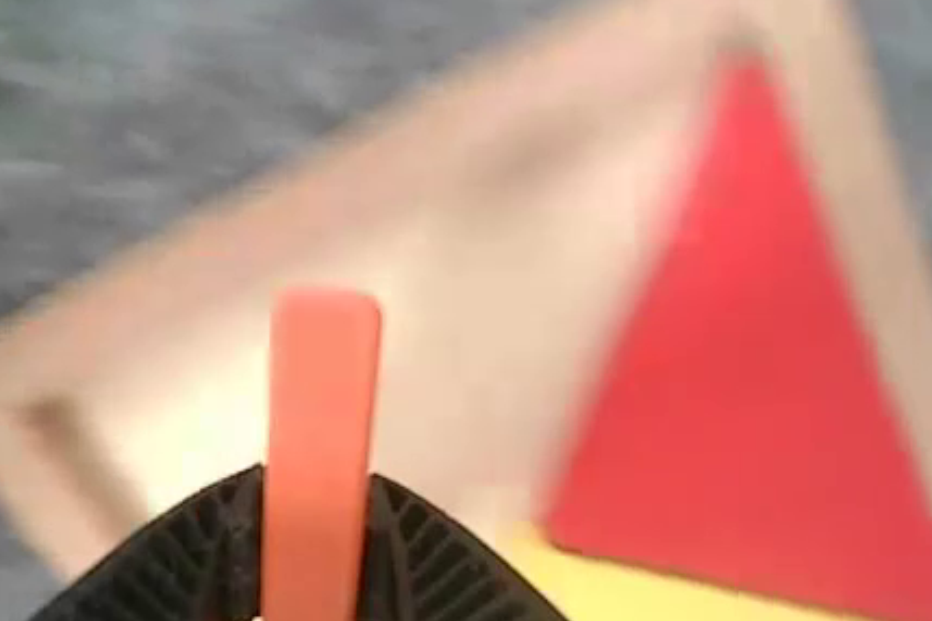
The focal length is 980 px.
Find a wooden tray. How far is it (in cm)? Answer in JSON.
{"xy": [494, 205], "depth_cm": 13.2}
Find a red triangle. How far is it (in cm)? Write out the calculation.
Pixel: (739, 461)
Edges: (570, 458), (867, 346)
Size in pixels = √((867 − 570)² + (458 − 346)²) = 317 px
Actual size ≈ 4.2 cm
Distance = focal length × actual size / size in pixels = 980 × 4.2 / 317 = 13.0 cm
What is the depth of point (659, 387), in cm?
13.8
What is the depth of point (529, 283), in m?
0.136
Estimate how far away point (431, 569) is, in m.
0.106
